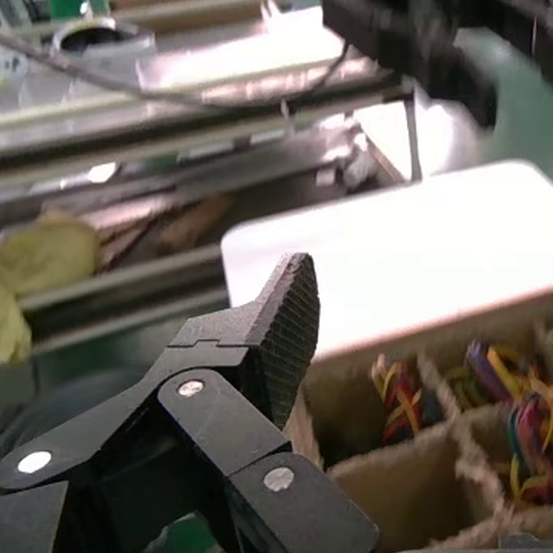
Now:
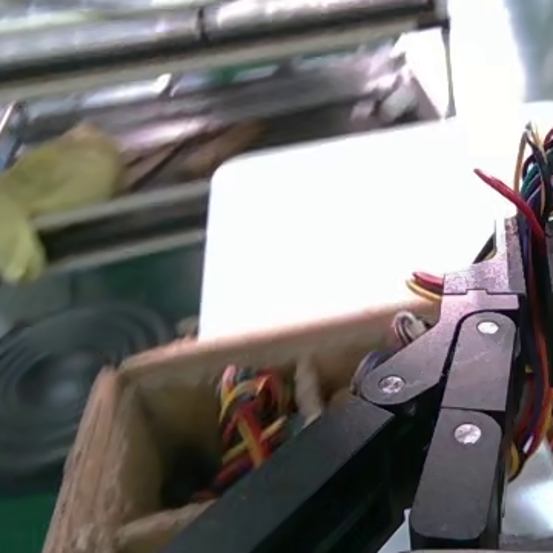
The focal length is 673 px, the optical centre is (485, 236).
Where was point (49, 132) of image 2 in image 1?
[12, 220]
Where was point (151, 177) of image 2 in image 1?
[127, 254]
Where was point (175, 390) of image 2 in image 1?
[327, 384]
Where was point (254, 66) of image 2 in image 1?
[212, 145]
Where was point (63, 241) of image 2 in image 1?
[46, 321]
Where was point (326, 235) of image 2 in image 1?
[341, 285]
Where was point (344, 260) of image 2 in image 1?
[363, 304]
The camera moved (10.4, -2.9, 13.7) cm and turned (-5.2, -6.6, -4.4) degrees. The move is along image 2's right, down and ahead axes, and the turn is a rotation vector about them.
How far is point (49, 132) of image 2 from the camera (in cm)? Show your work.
In image 1: (12, 220)
Lens distortion: too large to triangulate
Depth ≈ 168.5 cm
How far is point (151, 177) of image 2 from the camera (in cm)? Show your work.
In image 1: (127, 254)
Lens distortion: small
With the camera's turn undone = (127, 254) rotated by (5.2, 6.6, 4.4) degrees = (222, 170)
Shift in x = 222 − 151 = 71 px
Pixels from centre = 222 − 485 = -263 px
Depth = (focal length × move right − pixels from centre × move ahead) / shift = (673 × 10.4 − (-263) × 13.7) / 71 = (6999.2 − (-3603.1)) / 71 = 10602.3 / 71 = 149.3 cm
